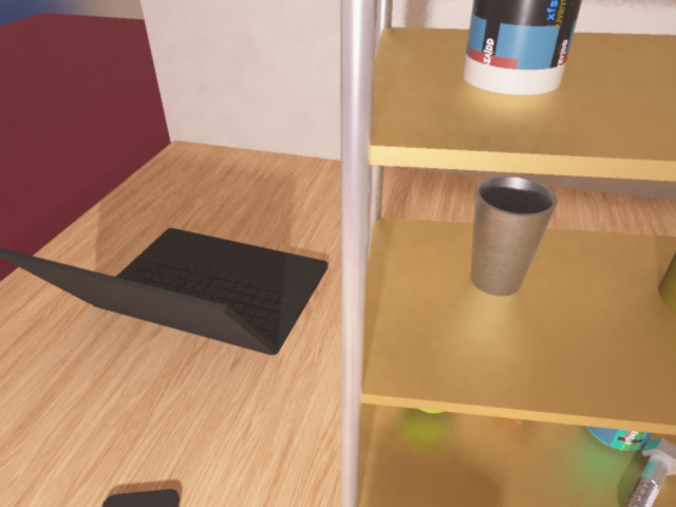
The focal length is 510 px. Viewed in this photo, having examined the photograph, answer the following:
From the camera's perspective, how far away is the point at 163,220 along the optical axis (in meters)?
0.954

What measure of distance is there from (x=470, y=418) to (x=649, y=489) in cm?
18.2

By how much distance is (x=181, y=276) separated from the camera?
803 millimetres

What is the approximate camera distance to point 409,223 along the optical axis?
564 mm

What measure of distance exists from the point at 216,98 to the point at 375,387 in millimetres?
920

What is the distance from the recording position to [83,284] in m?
0.613

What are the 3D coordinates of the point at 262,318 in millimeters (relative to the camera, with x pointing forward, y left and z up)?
(729, 107, -92)

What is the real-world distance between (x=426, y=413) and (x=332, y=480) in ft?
0.439

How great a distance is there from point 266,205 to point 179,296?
19.12 inches

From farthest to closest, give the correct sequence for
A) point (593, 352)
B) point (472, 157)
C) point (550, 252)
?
point (550, 252) > point (593, 352) > point (472, 157)

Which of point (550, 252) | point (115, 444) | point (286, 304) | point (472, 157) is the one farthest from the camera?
point (286, 304)

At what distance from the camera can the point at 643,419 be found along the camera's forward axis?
36.4 cm

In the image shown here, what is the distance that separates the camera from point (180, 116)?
1.189 m

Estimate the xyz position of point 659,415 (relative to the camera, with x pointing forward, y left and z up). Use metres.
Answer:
(0.367, -0.229, -0.116)

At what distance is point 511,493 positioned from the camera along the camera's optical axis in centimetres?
52.6

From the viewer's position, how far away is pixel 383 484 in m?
0.535

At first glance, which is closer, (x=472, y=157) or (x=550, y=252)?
(x=472, y=157)

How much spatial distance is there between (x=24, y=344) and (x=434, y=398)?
599 mm

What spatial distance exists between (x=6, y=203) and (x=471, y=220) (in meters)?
2.225

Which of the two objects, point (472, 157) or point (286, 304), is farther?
point (286, 304)

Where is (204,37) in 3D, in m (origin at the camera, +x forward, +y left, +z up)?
(1.061, 0.275, 0.445)

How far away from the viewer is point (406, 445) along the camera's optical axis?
0.571 m

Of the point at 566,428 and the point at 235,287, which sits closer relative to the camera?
the point at 566,428
